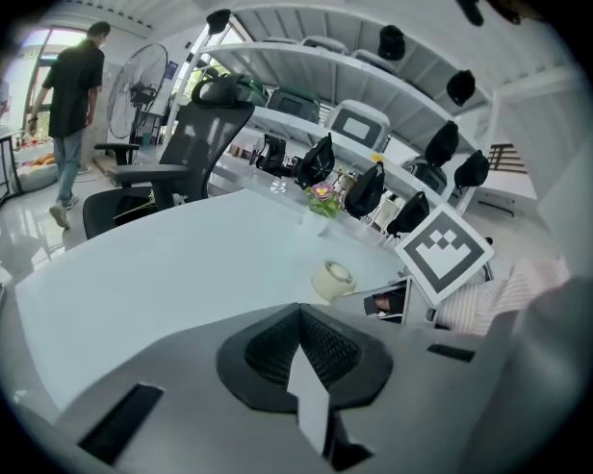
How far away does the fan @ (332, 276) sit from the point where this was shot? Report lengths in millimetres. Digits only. 214
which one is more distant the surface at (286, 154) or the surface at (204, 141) surface at (286, 154)
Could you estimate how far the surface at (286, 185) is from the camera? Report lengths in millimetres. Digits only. 1063
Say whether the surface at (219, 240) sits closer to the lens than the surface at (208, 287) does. nope
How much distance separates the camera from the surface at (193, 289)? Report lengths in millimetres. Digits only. 142
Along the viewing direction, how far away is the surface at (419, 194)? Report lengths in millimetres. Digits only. 541
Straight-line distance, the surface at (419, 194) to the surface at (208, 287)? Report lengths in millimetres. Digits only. 820
